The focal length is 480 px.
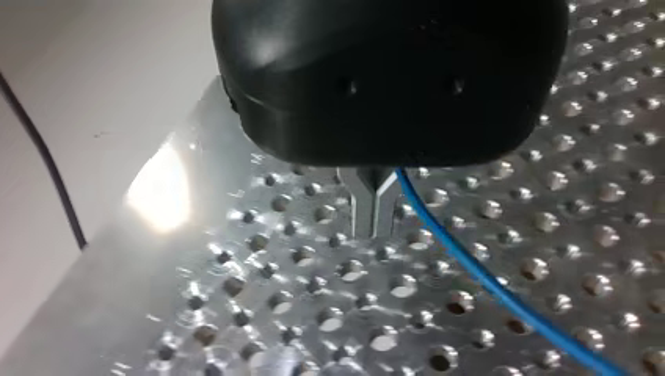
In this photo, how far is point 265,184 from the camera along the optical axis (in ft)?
0.68

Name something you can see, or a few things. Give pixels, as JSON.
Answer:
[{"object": "cable", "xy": [472, 271]}]

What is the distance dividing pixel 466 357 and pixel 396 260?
0.137 feet

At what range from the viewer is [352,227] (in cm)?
18.4

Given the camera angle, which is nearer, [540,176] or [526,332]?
[526,332]

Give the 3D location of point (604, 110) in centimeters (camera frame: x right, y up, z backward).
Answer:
(11.2, 3.9, -20.1)

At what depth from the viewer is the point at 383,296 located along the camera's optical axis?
17.0cm

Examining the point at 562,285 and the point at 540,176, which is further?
the point at 540,176

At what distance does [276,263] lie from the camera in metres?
0.18

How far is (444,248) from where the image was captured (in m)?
0.18

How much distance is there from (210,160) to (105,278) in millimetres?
67

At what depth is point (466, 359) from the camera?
0.503 ft

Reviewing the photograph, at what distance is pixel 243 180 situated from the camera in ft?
0.69

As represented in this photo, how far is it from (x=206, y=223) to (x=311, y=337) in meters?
0.07

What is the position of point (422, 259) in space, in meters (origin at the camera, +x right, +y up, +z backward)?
(0.031, -0.021, -0.176)

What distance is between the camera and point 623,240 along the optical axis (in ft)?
0.55

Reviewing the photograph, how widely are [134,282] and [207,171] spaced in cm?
5.8

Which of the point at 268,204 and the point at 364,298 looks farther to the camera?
the point at 268,204
